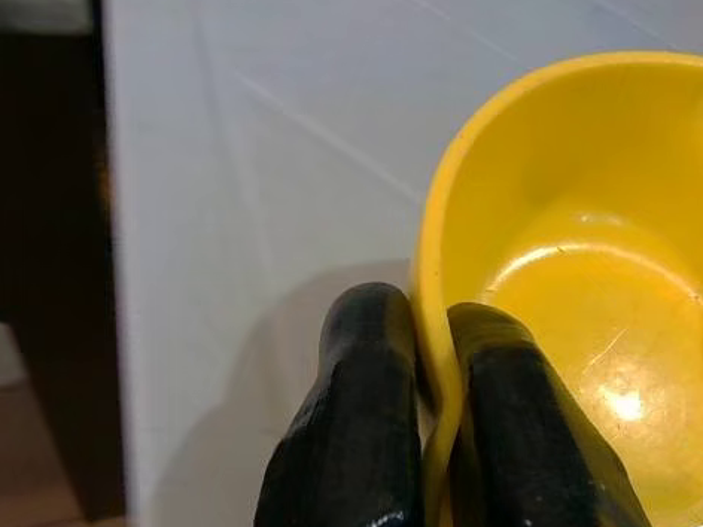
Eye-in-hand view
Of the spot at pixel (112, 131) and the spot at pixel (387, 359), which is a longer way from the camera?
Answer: The spot at pixel (112, 131)
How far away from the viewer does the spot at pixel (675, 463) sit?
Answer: 0.133 m
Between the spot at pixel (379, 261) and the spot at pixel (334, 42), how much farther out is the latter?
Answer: 0.068 m
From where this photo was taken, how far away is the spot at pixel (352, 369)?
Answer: 0.069 m
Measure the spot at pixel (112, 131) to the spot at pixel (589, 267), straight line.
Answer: 0.136 m
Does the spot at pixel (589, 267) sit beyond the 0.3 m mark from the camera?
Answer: No
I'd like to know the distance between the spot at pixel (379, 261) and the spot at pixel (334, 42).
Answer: 0.107 m
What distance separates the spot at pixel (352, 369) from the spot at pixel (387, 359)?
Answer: 0.004 m
